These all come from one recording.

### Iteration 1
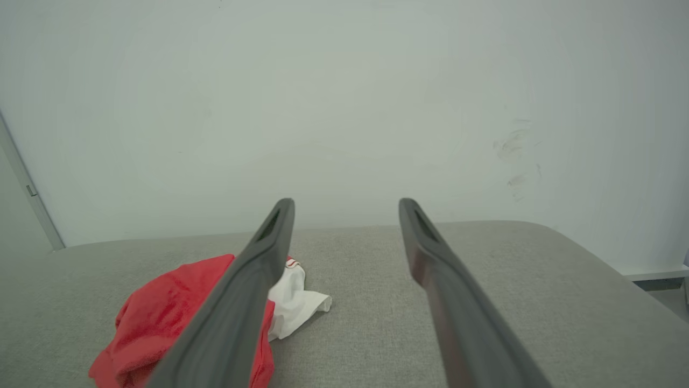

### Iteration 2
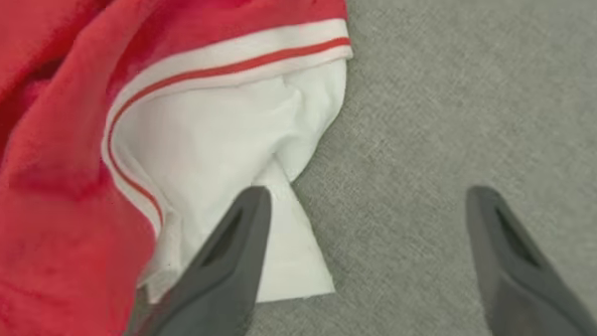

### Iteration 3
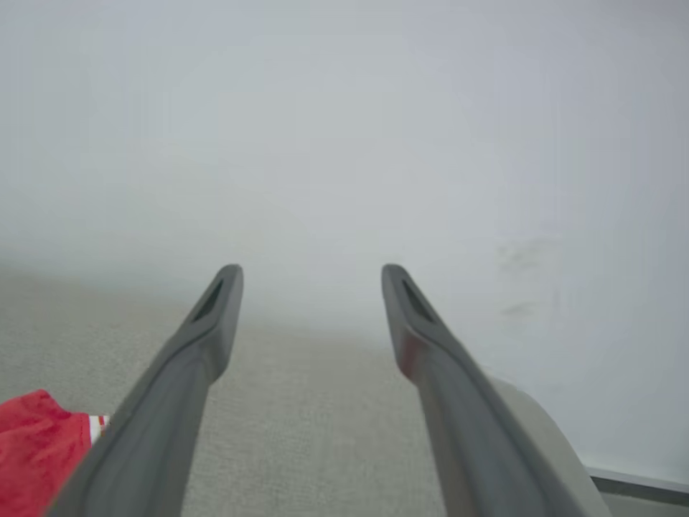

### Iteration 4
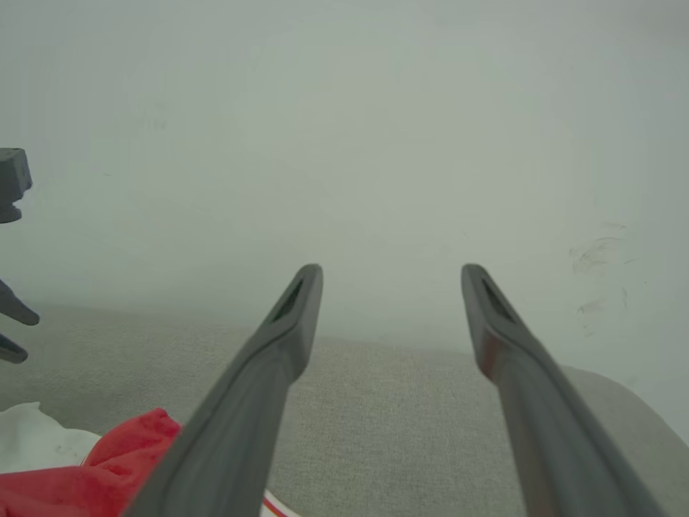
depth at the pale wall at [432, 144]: 20.8 inches
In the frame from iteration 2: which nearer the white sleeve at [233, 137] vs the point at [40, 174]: the point at [40, 174]
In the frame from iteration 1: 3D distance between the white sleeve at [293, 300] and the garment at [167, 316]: 5.3 inches
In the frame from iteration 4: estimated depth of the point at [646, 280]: 20.7 inches
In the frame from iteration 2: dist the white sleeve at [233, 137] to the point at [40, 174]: 2.6 inches
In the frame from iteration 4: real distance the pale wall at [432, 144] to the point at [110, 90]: 20.9 inches
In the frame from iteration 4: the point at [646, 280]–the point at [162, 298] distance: 34.3 inches
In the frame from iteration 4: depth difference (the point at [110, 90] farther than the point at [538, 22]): 5.6 inches
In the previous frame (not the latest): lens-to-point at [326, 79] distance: 19.1 inches
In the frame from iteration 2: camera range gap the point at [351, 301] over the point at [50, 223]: 2.0 inches
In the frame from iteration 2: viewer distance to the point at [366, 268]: 8.0 inches
